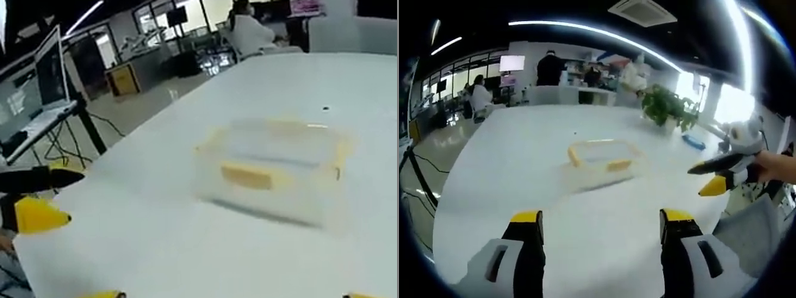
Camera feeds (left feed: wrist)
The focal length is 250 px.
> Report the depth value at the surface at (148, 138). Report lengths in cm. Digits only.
62.1
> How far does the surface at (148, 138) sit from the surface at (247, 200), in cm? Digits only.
37.0
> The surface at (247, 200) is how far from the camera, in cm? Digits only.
31.8
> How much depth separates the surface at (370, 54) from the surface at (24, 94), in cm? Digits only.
368.2
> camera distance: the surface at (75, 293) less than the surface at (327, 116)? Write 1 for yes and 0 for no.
1
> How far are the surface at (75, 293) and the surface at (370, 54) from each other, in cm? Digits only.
117.4
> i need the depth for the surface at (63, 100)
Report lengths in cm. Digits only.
65.9
